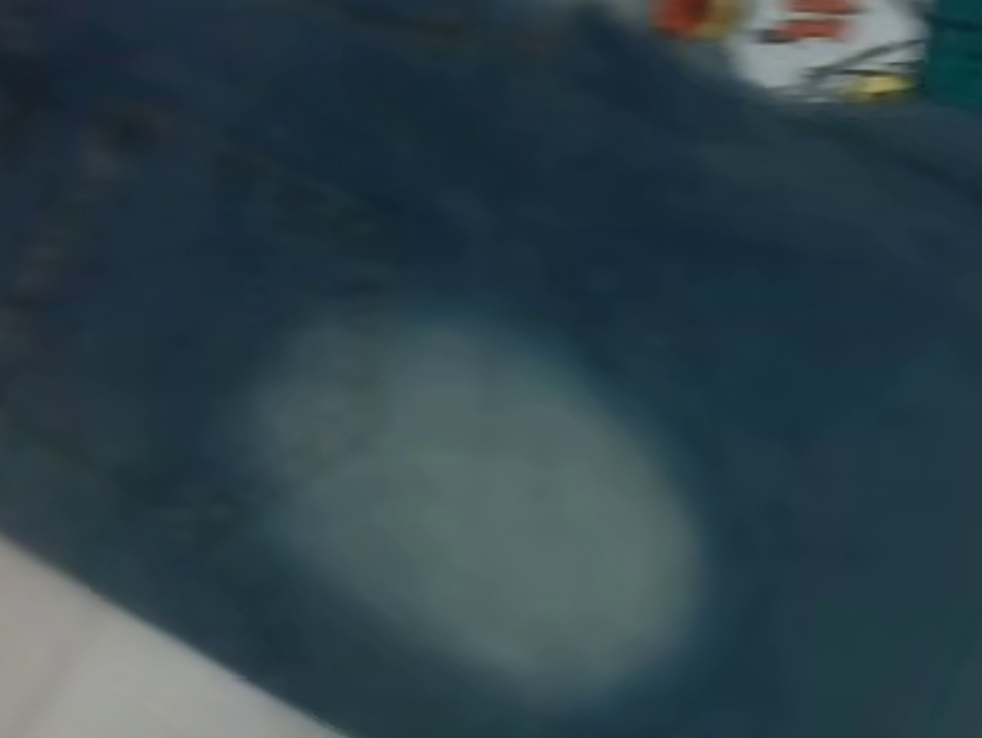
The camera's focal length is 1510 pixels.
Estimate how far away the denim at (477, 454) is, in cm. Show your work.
True span ≈ 23.5 cm
Edges: (356, 737), (655, 44)
Span in the image = √((655 - 356)² + (737 - 44)²) = 755 px
Depth = focal length × true span / span in the image = 1510 × 23.5 / 755 = 47.0 cm
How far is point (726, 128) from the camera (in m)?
0.465
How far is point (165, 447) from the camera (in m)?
0.490
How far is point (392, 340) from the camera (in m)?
0.478
